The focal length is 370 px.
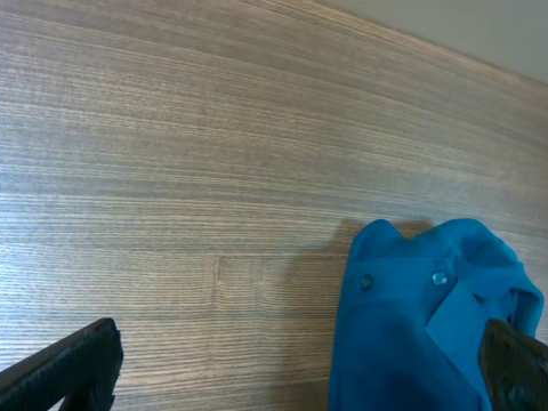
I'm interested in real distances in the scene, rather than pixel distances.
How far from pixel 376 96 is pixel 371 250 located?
17.8 centimetres

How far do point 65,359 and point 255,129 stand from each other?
28.8cm

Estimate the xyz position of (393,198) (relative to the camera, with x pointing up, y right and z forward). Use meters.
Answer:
(0.008, 0.126, 0.381)

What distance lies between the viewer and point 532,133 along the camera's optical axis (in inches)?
18.99

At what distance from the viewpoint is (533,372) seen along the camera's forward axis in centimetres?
6.9

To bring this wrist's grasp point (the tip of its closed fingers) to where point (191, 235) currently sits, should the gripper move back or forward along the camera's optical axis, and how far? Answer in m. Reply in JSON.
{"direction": "forward", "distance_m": 0.212}

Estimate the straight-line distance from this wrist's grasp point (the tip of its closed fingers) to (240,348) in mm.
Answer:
223

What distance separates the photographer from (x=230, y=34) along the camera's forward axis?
357 mm

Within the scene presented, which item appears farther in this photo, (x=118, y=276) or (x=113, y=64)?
(x=113, y=64)

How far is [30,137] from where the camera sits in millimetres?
285

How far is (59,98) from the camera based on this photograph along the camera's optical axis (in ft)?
0.974

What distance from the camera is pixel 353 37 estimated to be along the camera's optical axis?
40.7 cm

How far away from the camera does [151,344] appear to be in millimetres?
281

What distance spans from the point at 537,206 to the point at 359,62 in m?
0.301

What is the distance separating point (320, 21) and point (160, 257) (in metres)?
0.294

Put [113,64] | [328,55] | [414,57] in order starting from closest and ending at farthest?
[113,64], [328,55], [414,57]

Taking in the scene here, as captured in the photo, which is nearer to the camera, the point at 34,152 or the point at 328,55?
the point at 34,152

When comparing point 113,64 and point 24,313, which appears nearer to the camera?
point 24,313

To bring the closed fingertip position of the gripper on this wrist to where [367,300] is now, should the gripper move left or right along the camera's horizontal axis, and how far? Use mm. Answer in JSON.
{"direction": "right", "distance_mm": 74}

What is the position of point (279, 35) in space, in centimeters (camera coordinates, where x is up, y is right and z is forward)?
(17.2, 0.6, 37.5)

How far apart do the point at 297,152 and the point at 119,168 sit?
0.155m

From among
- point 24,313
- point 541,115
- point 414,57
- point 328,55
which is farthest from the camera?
point 541,115

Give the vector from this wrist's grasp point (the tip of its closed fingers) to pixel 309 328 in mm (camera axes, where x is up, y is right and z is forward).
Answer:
(-73, 25, 227)

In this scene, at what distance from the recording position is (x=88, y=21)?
316 mm

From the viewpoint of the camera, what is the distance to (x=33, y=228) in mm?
273

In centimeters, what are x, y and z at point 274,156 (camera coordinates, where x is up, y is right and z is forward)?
(4.5, 0.1, 34.6)

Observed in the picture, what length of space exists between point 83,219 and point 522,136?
20.57 inches
